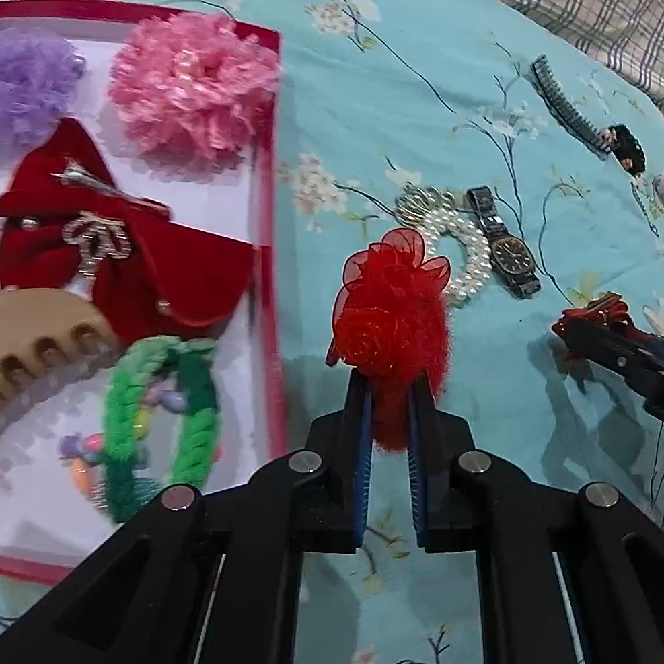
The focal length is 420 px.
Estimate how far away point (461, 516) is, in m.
0.068
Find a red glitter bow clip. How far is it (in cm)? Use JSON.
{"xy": [162, 278], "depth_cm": 13.2}
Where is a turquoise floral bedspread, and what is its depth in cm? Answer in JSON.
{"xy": [405, 83], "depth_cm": 31.2}
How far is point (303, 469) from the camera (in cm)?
7.6
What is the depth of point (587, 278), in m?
0.287
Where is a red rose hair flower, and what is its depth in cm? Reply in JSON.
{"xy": [390, 314], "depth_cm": 11.1}
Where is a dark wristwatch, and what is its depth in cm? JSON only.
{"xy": [513, 262], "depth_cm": 26.0}
